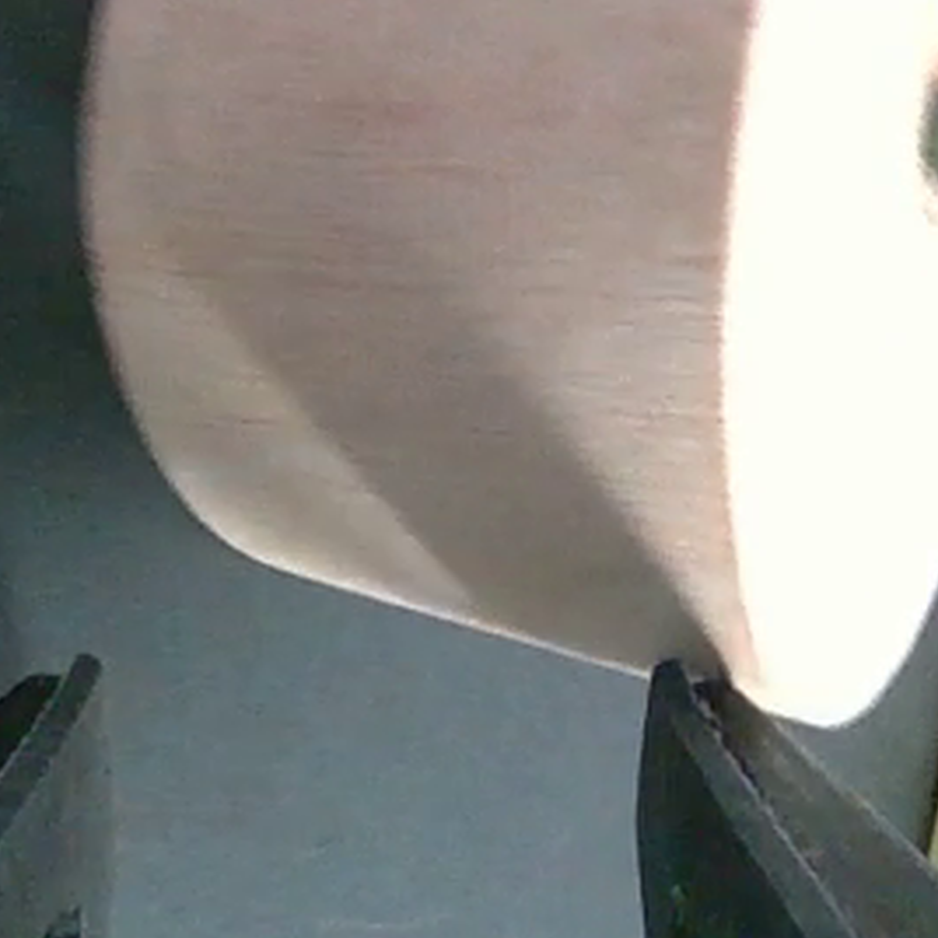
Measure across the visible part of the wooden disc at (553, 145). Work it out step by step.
Real size: about 6.2 cm
Opposite edges: (88, 109), (922, 174)
Size in the image = sqrt((922 - 88)^2 + (174 - 109)^2) = 837 px
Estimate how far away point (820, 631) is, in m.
0.099
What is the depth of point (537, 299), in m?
0.081
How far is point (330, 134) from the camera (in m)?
0.087
